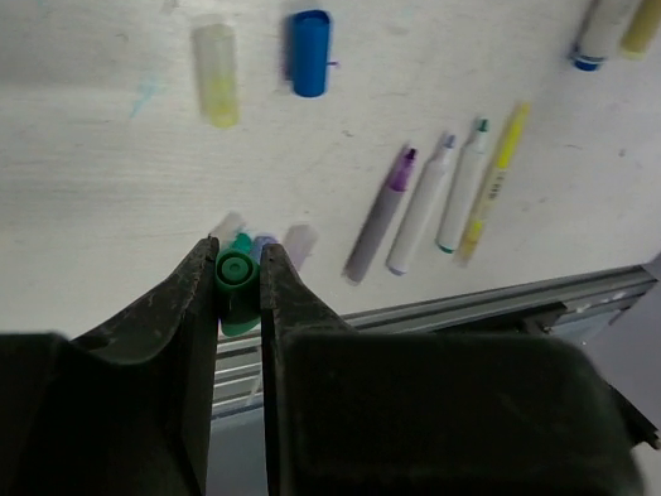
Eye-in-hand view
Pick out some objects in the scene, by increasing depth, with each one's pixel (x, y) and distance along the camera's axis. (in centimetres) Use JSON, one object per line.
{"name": "clear yellow marker cap", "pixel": [213, 44], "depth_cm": 17.8}
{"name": "blue marker cap", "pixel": [310, 29], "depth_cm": 18.3}
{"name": "purple marker cap", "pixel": [397, 181], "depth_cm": 27.6}
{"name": "white marker", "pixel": [427, 193], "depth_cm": 29.6}
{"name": "yellow marker", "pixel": [508, 143], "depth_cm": 29.9}
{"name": "purple marker", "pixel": [371, 236], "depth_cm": 30.1}
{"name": "white marker", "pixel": [464, 189], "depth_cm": 31.0}

